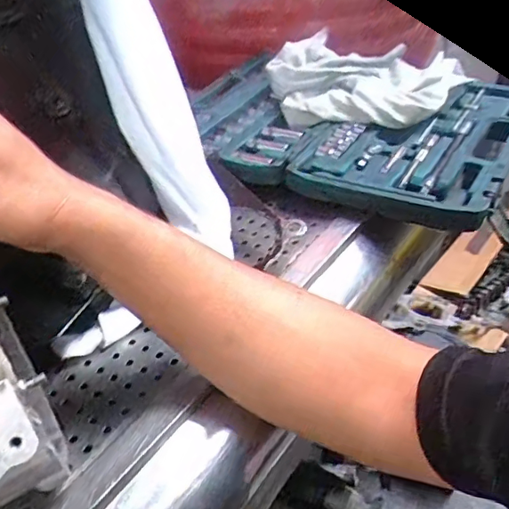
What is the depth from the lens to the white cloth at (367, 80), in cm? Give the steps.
Edge pixels: (268, 78), (471, 79)
True span across the line of sight ~ 23.4 cm
Span in the image = sqrt((471 - 268)**2 + (79 - 78)**2) = 203 px
Focal length ~ 530 px
Distance = focal length * true span / span in the image = 530 * 23.4 / 203 = 61.1 cm
